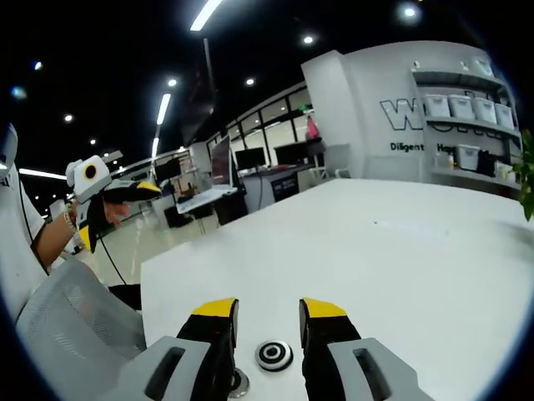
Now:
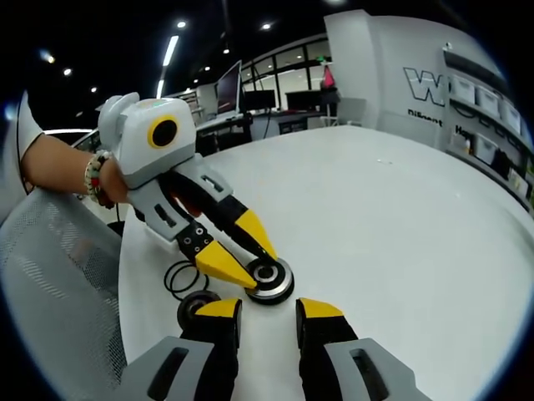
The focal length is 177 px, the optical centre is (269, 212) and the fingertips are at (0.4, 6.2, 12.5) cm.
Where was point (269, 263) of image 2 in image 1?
[274, 345]
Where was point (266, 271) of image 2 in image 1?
[272, 350]
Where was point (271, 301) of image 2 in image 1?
[277, 369]
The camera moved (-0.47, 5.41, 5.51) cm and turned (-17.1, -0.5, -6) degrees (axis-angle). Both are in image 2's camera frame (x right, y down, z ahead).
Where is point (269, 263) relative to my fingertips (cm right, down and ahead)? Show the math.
Same point in image 1: (274, 345)
Lens distortion: too large to triangulate
Depth ≈ 14.4 cm
Right of the camera ≈ 0.1 cm
Down from the camera ≈ 4.3 cm
Offset = (right, down, depth) - fingertips = (0.1, 4.3, 14.4) - (0.4, 6.2, 12.5) = (-0.3, -1.9, 1.9) cm
Between the fingers? no
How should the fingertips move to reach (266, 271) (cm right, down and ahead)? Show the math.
Same point in image 1: (272, 350)
Lens distortion: too large to triangulate
Depth ≈ 14.0 cm
Right of the camera = (x - centre x) · depth / focal length = (266 - 269) · 14.0 / 177 = -0.2 cm
Down from the camera = (y - centre y) · depth / focal length = (271 - 212) · 14.0 / 177 = 4.7 cm
Offset = (right, down, depth) - fingertips = (-0.2, 4.7, 14.0) - (0.4, 6.2, 12.5) = (-0.6, -1.5, 1.5) cm
Between the fingers? maybe
